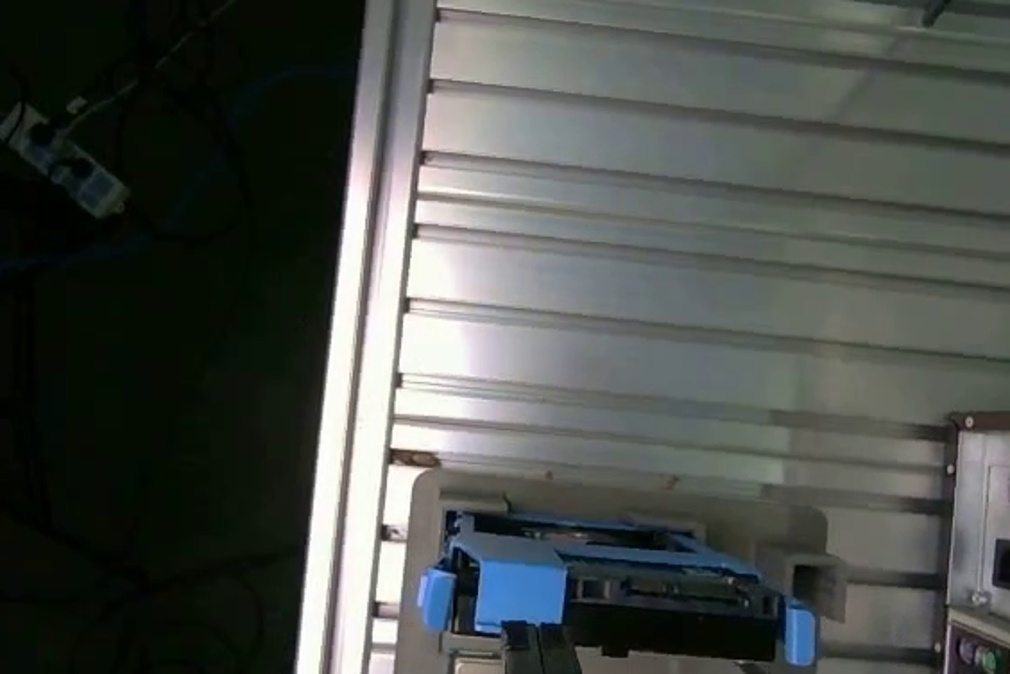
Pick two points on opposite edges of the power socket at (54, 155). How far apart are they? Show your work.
True size ≈ 24.3 cm
Edges: (8, 115), (119, 211)
Size in pixels = √((119 - 8)² + (211 - 115)²) = 147 px
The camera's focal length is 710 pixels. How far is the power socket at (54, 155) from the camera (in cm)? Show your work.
Depth = focal length · true size / size in pixels = 710 · 24.3 / 147 = 117.4 cm
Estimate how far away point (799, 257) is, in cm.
38.3
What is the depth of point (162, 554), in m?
1.178
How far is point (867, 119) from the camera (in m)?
0.387
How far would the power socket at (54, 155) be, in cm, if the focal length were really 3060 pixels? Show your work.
Depth = focal length · true size / size in pixels = 3060 · 24.3 / 147 = 505.8 cm
